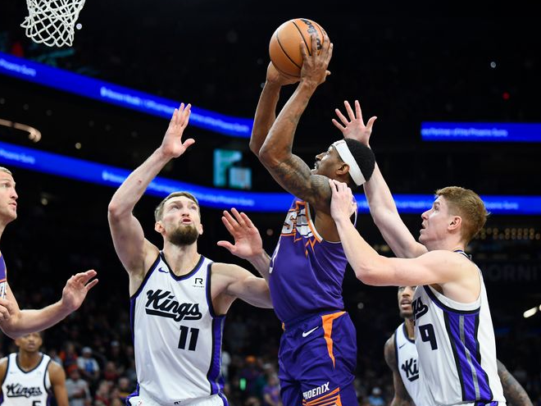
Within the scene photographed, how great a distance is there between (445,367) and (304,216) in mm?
1247

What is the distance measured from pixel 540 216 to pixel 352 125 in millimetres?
18901

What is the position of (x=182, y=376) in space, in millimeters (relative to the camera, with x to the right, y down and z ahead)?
(-557, 1099, 4834)

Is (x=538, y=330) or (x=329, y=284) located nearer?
(x=329, y=284)

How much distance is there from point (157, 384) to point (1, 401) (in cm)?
415

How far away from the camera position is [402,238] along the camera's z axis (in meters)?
4.86

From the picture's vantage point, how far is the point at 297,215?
15.6 feet

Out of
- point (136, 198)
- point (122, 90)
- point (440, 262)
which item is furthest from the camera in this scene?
point (122, 90)

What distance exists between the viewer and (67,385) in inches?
490

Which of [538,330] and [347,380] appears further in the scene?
[538,330]

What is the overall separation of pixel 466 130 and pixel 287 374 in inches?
759

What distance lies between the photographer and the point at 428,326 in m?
4.18

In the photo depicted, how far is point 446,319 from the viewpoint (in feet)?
13.5

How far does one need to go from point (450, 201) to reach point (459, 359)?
91 cm

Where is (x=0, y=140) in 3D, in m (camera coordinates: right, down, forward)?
(-6.51, -1.50, 18.43)

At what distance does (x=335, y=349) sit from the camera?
4496mm

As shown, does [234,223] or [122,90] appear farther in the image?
[122,90]

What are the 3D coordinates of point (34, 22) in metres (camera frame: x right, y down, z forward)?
(-1.95, -1.49, 6.34)

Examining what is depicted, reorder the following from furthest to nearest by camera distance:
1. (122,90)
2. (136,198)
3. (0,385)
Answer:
(122,90)
(0,385)
(136,198)

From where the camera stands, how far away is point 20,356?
8.46 metres

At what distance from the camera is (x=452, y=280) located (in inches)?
162

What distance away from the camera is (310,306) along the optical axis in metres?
4.55

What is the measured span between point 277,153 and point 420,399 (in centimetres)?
250
